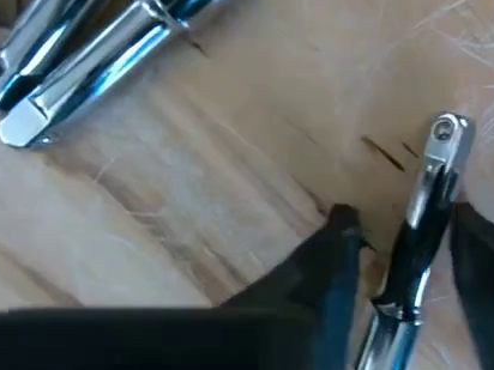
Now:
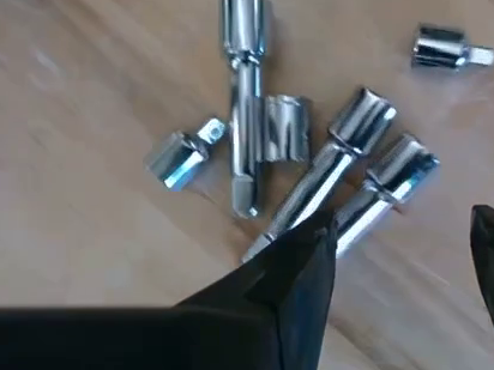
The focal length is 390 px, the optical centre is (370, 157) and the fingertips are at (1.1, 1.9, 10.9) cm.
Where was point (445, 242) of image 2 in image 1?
[258, 96]
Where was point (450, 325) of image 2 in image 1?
[258, 204]
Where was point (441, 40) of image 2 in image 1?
out of view
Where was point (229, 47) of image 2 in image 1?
out of view
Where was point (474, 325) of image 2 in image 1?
[289, 207]
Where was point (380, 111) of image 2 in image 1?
out of view
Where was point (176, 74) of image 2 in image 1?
out of view
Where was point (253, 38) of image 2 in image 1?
out of view
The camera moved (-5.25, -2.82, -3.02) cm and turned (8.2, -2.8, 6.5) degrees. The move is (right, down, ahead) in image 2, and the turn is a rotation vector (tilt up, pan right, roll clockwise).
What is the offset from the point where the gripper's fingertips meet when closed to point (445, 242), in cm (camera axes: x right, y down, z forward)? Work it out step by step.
Same point in image 1: (258, 96)
Lens distortion: small
With the camera's turn undone = (258, 96) rotated by (-8.2, 2.8, -6.5) degrees = (276, 164)
Parallax in x = 276 - 445 = -169 px
Pixels from centre = 276 - 370 = -94 px
Depth = (focal length · move right - pixels from centre · move ahead) / parallax = (390 · (-5.25) - (-94) · (-3.02)) / (-169) = (-2047.5 - 283.88) / (-169) = -2331.38 / (-169) = 13.8 cm
Right of the camera = (x - centre x) · depth / focal length = (445 - 370) · 13.8 / 390 = 2.7 cm
Down from the camera = (y - centre y) · depth / focal length = (242 - 157) · 13.8 / 390 = 3.0 cm
Offset = (right, down, depth) - fingertips = (2.7, 3.0, 13.8) - (1.1, 1.9, 10.9) = (1.6, 1.1, 2.9) cm
Between the fingers? no
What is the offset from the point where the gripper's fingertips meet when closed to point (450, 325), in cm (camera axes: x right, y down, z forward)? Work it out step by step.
Same point in image 1: (258, 204)
Lens distortion: small
With the camera's turn undone = (258, 204) rotated by (-8.2, 2.8, -6.5) degrees = (285, 273)
Parallax in x = 285 - 450 = -165 px
Pixels from centre = 285 - 370 = -85 px
Depth = (focal length · move right - pixels from centre · move ahead) / parallax = (390 · (-5.25) - (-85) · (-3.02)) / (-165) = (-2047.5 - 256.7) / (-165) = -2304.2 / (-165) = 14.0 cm
Right of the camera = (x - centre x) · depth / focal length = (450 - 370) · 14.0 / 390 = 2.9 cm
Down from the camera = (y - centre y) · depth / focal length = (325 - 157) · 14.0 / 390 = 6.0 cm
Offset = (right, down, depth) - fingertips = (2.9, 6.0, 14.0) - (1.1, 1.9, 10.9) = (1.8, 4.1, 3.1) cm
Between the fingers? no
